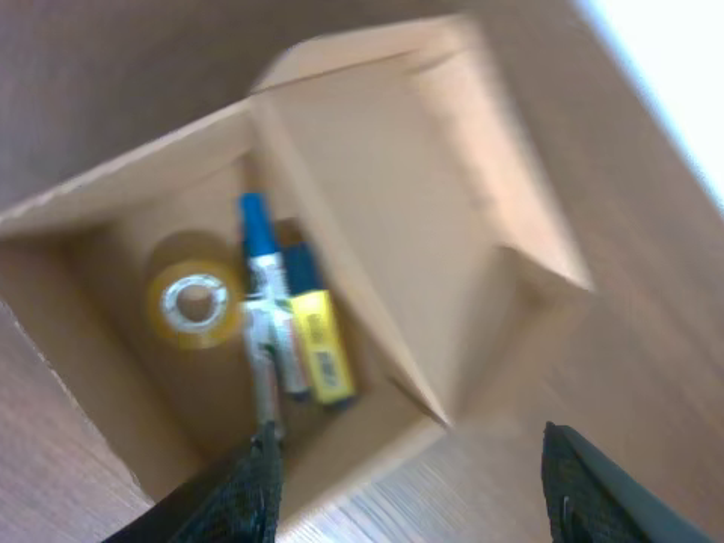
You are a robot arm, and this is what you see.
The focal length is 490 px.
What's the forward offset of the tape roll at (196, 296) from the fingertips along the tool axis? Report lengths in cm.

20.4 centimeters

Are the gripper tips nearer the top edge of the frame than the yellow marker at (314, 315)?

no

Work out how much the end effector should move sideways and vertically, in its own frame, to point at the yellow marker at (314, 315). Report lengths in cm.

6.7 centimeters left, 8.9 centimeters down

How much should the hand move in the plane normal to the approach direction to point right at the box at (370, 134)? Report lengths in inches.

1.0 inches left, 1.1 inches up

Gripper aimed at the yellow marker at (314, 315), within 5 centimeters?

no

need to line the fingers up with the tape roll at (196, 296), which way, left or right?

left

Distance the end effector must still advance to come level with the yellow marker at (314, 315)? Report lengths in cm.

20.6 centimeters

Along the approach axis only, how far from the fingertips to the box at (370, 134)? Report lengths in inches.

8.0 inches

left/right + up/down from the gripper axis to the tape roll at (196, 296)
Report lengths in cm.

14.1 centimeters left, 7.4 centimeters down

